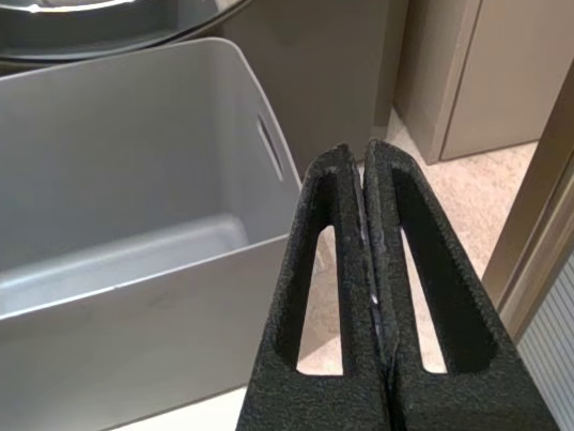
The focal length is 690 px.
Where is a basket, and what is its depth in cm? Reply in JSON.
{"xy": [43, 376], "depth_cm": 58.6}
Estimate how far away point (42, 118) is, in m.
0.685
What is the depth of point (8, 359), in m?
0.542
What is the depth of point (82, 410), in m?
0.665
